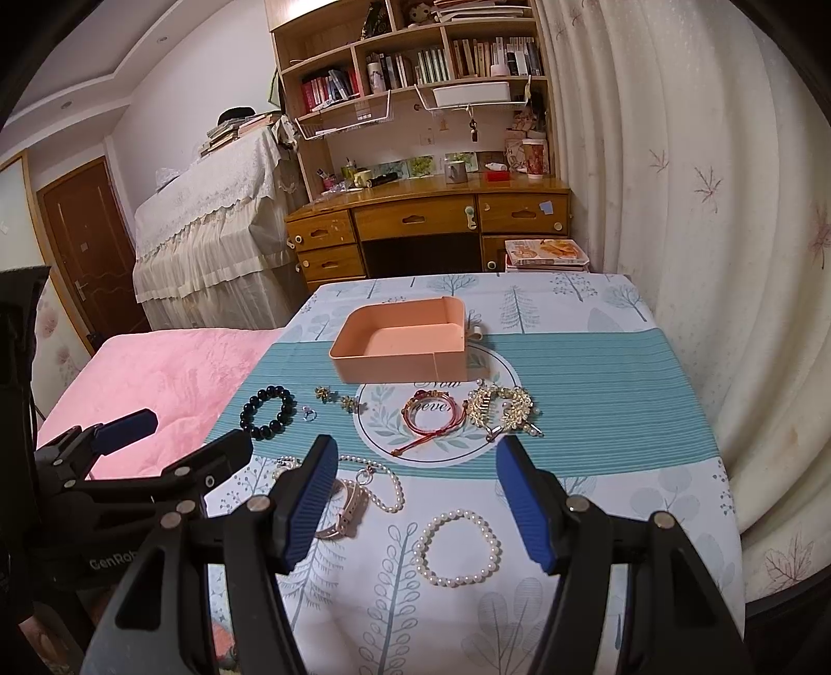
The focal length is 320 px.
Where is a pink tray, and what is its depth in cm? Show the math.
Location: (414, 340)
Endpoints: (334, 341), (464, 338)
Span in the image = √((464 - 334)² + (341 - 338)²) = 130 px
Physical span ≈ 18.8 cm
Distance from the camera = focal length · physical span / span in the image = 320 · 18.8 / 130 = 46.3 cm
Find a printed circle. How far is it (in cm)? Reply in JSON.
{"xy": [379, 425], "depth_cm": 36.9}
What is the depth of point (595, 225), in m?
0.806
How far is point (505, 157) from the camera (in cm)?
126.4
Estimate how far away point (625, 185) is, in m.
0.538
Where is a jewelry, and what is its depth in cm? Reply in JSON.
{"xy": [422, 544], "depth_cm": 25.1}
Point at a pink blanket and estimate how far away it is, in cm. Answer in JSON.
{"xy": [186, 376], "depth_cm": 77.5}
